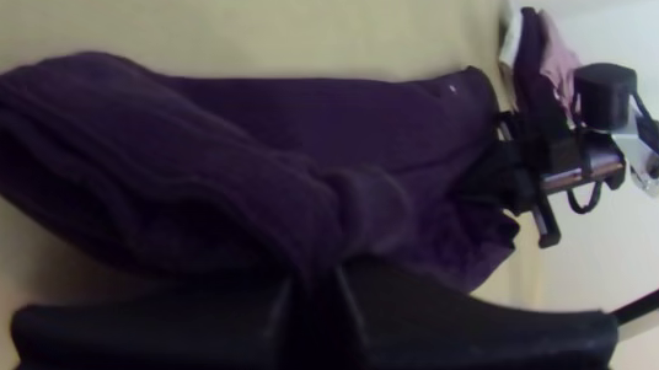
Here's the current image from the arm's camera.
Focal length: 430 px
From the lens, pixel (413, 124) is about 14 inches away.
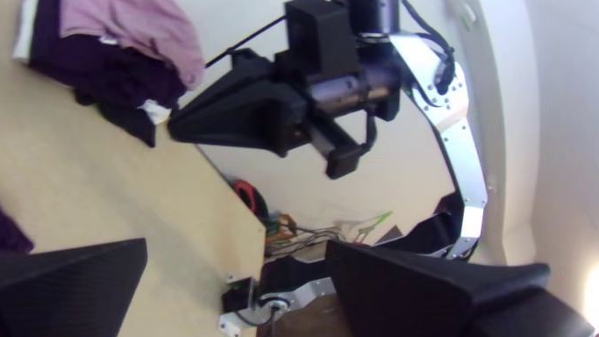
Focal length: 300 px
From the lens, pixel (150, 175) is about 17 inches away.
